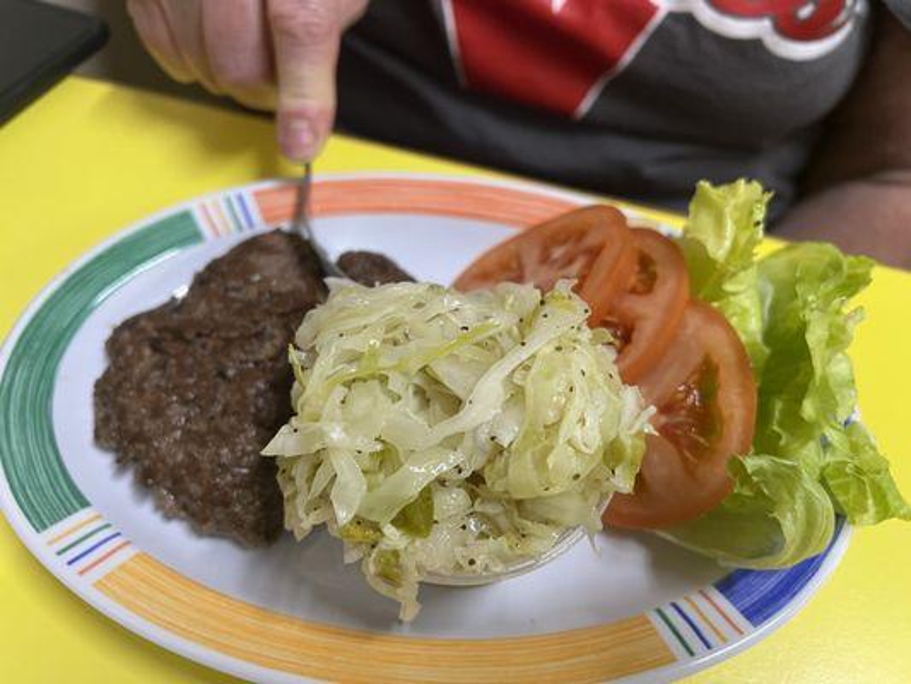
What distance separates the green lettuce leaf at 788,387 from the camera in centimetres? Leave out the unit.
50.0
What would you say the width of the shredded cabbage slaw is in centimetres? Leave out the unit.
11.1
Which is the closer of the two, the metal fork or the shredded cabbage slaw?
shredded cabbage slaw
Let me know the depth of the browned meat patty at 211,389. Use centimetres. Leave out the unit.
49.4
Find the depth of the tomato slice at 691,424. Use centimetres. Leave out the unit.
48.7
